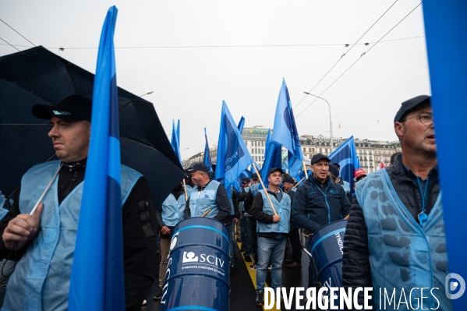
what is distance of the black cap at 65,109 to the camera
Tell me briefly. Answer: It's 5.0 feet away.
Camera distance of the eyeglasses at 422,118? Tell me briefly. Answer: About 4.9 feet.
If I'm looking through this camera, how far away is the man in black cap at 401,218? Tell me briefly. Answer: About 4.8 feet from the camera.
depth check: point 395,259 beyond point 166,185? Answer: No
